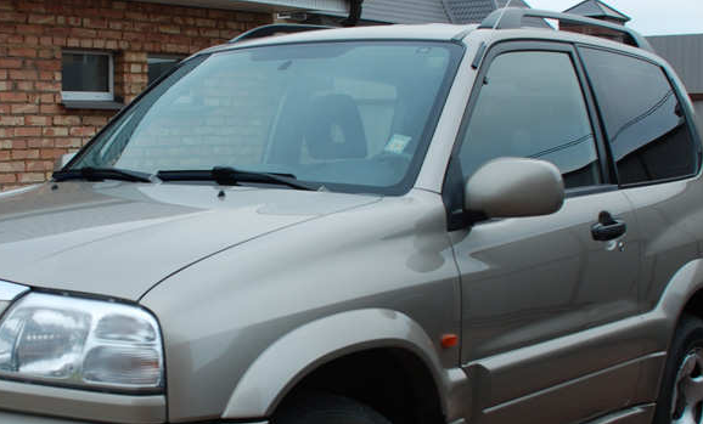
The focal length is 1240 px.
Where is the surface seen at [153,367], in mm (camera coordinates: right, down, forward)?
(-462, 364, 2875)

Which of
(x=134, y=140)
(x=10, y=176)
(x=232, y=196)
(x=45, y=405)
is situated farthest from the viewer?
(x=10, y=176)

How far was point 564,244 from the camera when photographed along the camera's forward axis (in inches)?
171

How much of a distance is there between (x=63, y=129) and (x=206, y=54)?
5.50 meters

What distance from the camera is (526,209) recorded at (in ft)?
12.5

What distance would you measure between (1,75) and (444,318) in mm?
6773

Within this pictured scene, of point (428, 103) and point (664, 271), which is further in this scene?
point (664, 271)

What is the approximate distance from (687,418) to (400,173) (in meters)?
2.32

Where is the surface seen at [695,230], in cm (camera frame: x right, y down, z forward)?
(142, 8, 532)

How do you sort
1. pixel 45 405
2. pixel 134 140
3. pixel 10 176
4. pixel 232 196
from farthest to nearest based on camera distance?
pixel 10 176, pixel 134 140, pixel 232 196, pixel 45 405

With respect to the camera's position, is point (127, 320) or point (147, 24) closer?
point (127, 320)

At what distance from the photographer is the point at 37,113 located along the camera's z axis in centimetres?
990

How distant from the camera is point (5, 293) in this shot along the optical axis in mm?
3011

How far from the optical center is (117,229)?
3.39 meters

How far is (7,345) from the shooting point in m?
2.96

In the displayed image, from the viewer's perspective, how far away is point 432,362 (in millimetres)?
3591

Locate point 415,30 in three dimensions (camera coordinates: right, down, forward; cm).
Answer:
(22, -64, 447)

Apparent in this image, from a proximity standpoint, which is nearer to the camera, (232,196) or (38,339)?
(38,339)

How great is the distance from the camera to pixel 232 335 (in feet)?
9.84

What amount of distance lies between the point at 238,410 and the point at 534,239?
5.05ft

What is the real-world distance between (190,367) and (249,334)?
204 mm

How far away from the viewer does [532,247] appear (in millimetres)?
4156

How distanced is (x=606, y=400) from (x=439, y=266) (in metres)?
1.26
